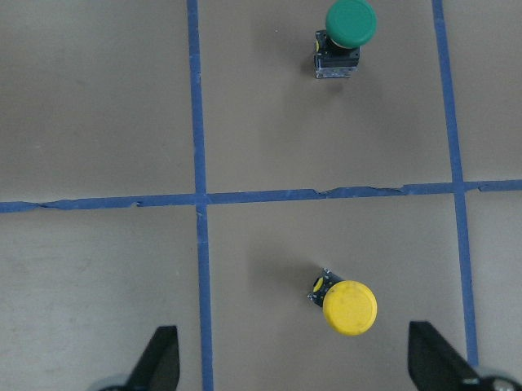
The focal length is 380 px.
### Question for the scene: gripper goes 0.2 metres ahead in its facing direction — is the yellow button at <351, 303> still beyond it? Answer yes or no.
no

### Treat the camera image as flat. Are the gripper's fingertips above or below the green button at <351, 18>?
The gripper's fingertips appear below the green button at <351, 18> in the camera image.

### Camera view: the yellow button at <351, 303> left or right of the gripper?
Right for the yellow button at <351, 303>.

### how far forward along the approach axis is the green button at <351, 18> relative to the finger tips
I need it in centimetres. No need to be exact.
About 14 centimetres.

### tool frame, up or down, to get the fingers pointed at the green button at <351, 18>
It's up.

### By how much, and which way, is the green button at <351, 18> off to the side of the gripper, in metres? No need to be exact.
Estimate: 0.05 metres to the right.

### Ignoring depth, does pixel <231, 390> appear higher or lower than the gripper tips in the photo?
In the photo, pixel <231, 390> appears lower than the gripper tips.

